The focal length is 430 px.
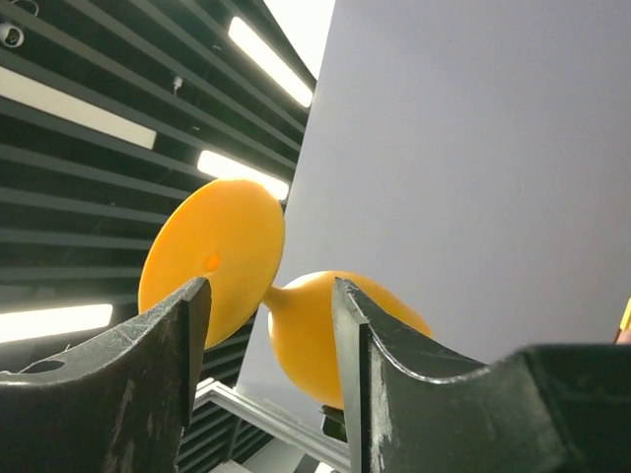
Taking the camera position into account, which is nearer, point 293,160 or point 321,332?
point 321,332

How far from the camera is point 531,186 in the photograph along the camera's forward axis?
28.04 inches

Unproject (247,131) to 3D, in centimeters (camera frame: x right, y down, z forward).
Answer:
(-45.0, -69.3, 279.7)

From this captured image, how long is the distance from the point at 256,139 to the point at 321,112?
6.979ft

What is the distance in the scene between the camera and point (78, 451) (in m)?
0.058

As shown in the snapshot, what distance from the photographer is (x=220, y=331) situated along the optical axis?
156 millimetres

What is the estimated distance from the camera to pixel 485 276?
745mm

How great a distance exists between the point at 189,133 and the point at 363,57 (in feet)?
5.608

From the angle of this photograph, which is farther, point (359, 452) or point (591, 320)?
point (591, 320)

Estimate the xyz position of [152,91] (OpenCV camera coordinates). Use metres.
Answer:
(-0.785, -0.698, 1.997)

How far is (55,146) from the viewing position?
1675 millimetres

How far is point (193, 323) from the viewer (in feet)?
0.407

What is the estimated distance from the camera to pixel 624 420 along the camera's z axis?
33mm

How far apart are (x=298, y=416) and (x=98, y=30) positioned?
1695mm

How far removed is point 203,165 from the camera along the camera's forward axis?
246.8cm

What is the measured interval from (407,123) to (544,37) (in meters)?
0.244

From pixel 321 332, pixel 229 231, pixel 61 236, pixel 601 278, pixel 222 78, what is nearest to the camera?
pixel 229 231
